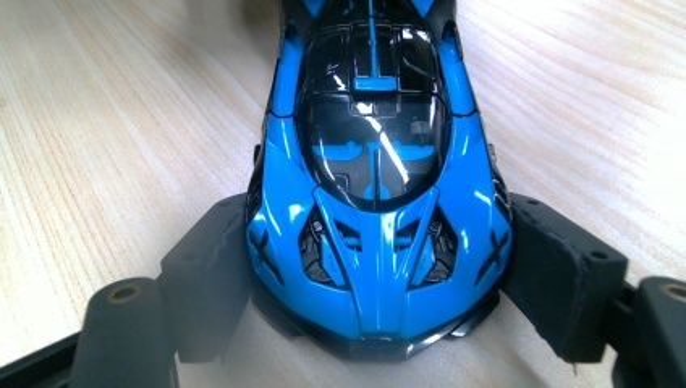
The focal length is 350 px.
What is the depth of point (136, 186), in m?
0.121
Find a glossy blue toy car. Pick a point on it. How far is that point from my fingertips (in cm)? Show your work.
Where the fingertips would meet: at (370, 214), depth ≈ 11.2 cm
Glossy blue toy car: at (379, 215), depth ≈ 7.4 cm
Ahead = object depth − fingertip depth = 7.4 − 11.2 = -3.8 cm
Right of the fingertips ≈ -0.1 cm
Down from the fingertips ≈ -0.2 cm
Distance = √(ahead² + right² + down²) = √((-3.8)² + (-0.1)² + (-0.2)²) = 3.8 cm
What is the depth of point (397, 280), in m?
0.071
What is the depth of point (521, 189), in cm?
11.7
